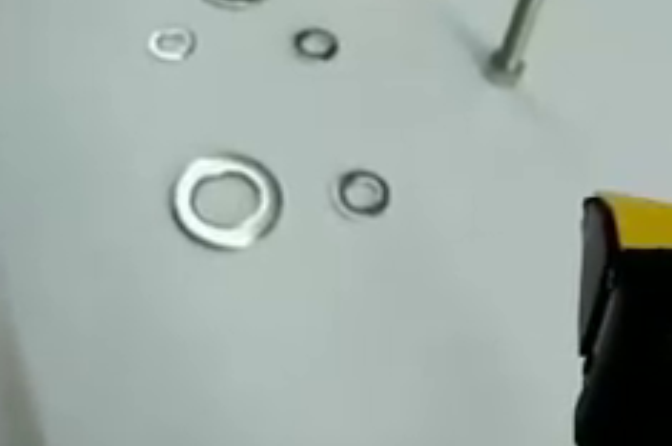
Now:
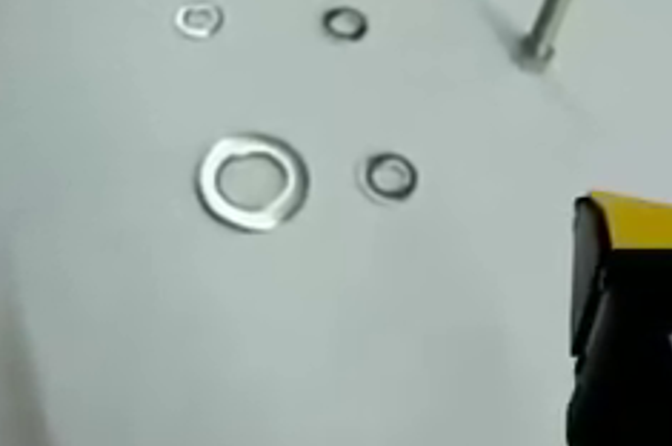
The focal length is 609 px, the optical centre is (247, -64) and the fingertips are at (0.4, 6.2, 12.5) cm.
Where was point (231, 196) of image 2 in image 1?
[206, 215]
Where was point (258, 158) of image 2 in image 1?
[232, 178]
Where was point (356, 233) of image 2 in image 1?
[334, 249]
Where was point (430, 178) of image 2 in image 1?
[403, 194]
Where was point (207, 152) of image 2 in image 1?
[182, 173]
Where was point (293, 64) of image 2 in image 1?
[265, 85]
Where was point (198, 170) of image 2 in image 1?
[173, 190]
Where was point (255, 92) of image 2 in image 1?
[229, 113]
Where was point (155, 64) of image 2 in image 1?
[130, 87]
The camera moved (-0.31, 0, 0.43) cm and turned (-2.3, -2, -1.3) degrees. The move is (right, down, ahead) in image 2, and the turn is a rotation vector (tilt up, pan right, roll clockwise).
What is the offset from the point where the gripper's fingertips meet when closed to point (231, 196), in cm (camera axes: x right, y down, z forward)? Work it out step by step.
Match in image 1: (206, 215)
Lens distortion: too large to triangulate
Depth ≈ 17.9 cm
Right of the camera ≈ -0.5 cm
Down from the camera ≈ 8.2 cm
Offset = (right, down, depth) - fingertips = (-0.5, 8.2, 17.9) - (0.4, 6.2, 12.5) = (-0.9, 2.0, 5.4) cm
Between the fingers? no
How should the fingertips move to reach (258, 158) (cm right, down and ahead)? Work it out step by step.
Match in image 1: (232, 178)
Lens distortion: large, but it has little effect on this depth
Corrected for the turn = (232, 178) rotated by (2.3, 2, 1.3) degrees = (248, 150)
Disparity in x = 248 - 258 = -10 px
Pixels from centre = 248 - 247 = 1 px
Depth = (focal length × move right - pixels from centre × move ahead) / disparity = (609 × (-0.31) - 1 × 0.43) / (-10) = (-188.79 - 0.43) / (-10) = -189.22 / (-10) = 18.9 cm
Right of the camera ≈ 0.4 cm
Down from the camera ≈ 7.2 cm
Offset = (right, down, depth) - fingertips = (0.4, 7.2, 18.9) - (0.4, 6.2, 12.5) = (0.0, 1.0, 6.4) cm
Between the fingers? no
